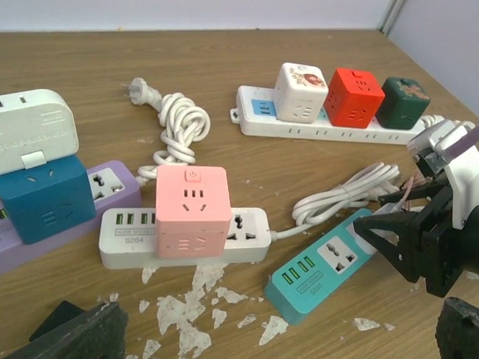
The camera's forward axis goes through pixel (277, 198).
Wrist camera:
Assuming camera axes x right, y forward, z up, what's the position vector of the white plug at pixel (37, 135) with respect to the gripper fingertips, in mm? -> (-170, 146, 79)
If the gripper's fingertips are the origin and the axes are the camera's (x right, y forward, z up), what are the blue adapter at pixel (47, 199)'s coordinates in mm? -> (-177, 165, 33)
